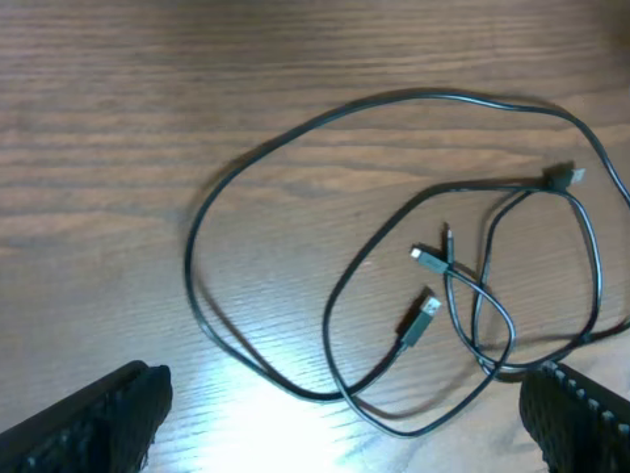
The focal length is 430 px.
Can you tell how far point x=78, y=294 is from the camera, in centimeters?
27.4cm.
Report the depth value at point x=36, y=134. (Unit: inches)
10.4in.
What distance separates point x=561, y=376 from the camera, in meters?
0.083m.
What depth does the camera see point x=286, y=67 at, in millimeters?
290mm.
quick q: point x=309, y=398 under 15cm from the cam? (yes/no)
No.
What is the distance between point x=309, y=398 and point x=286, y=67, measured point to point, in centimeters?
23.0cm.
